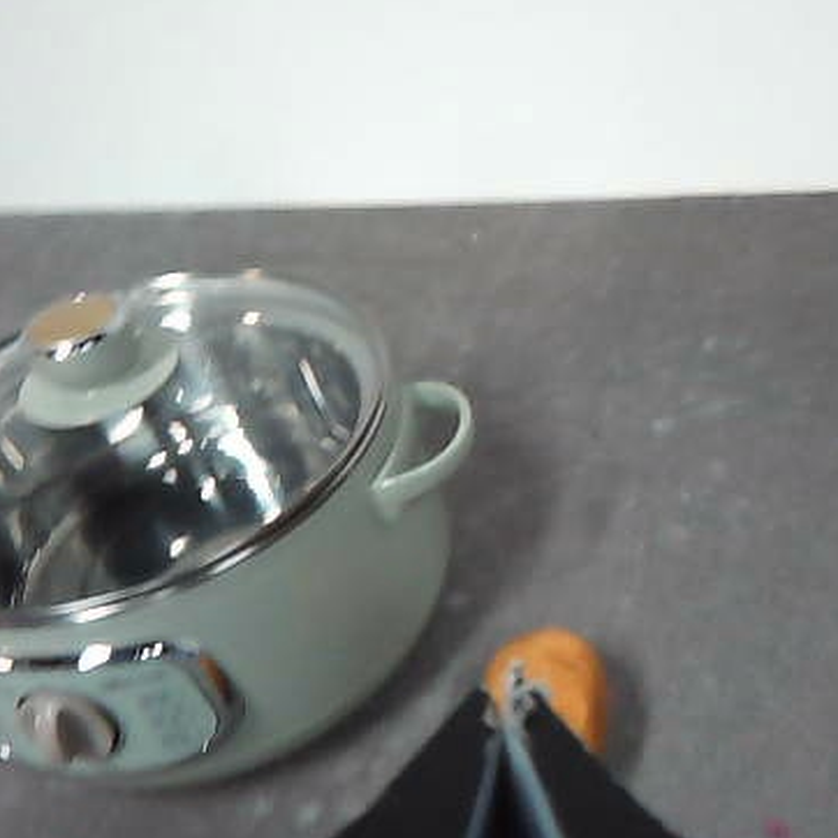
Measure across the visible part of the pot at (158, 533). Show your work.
Real span ≈ 21.3 cm
Opposite edges: (34, 318), (336, 716)
Apparent span = √((336 − 34)² + (716 − 318)²) = 500 px
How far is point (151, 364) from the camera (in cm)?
45.2
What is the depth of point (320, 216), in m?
0.890
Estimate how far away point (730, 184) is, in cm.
78.6
